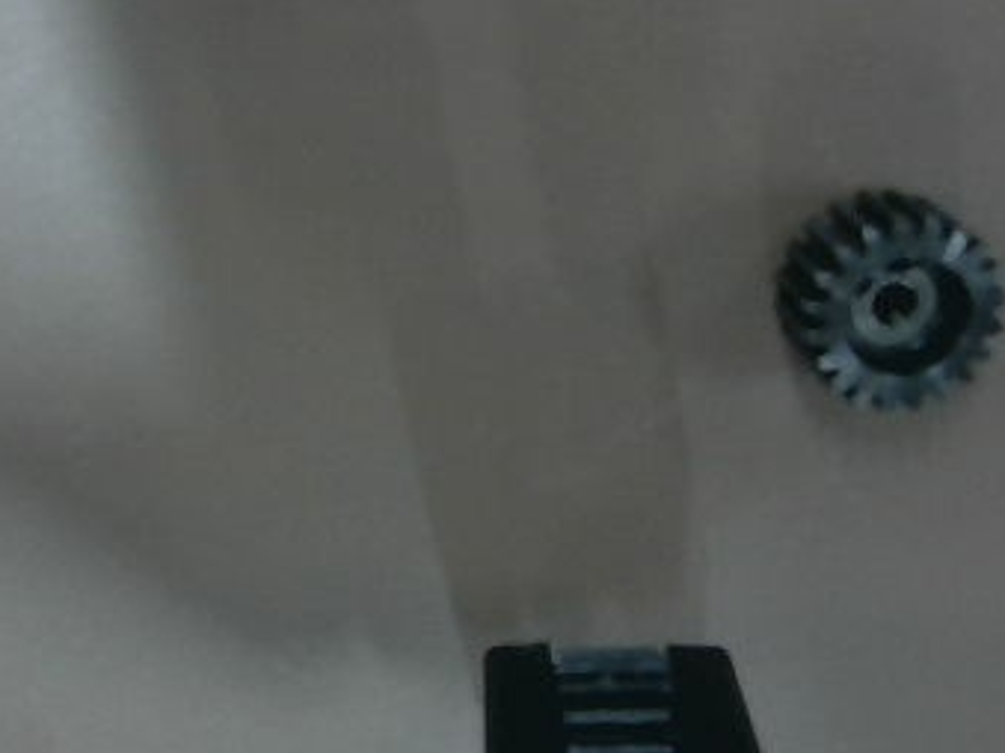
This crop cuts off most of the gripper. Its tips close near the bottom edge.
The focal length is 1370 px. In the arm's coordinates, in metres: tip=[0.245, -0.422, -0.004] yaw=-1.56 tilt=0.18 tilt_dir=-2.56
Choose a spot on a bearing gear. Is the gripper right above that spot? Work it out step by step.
Bearing gear: pixel (890, 294)
Spot straight below the gripper: (601, 714)
Error right in the image ≈ 0.030 m
Error up in the image ≈ 0.053 m
Image right, in the arm's axes = (cos(yaw), sin(yaw)) = (cos(-1.56), sin(-1.56)) = (0.011, -1.000)
Image up, in the arm's axes = (-sin(yaw), cos(yaw)) = (1.000, 0.011)
Move = error right · image right + error up · image up = 0.030 · (0.011, -1.000) + 0.053 · (1.000, 0.011) = (0.053, -0.029) m
Target = tip + move = (0.245, -0.422) + (0.053, -0.029) = (0.298, -0.451) m
Distance to move = √(0.053² + (-0.029)²) = 0.060 m
Lined up (within 0.02 m)? 0.060 ≥ 0.02, so no
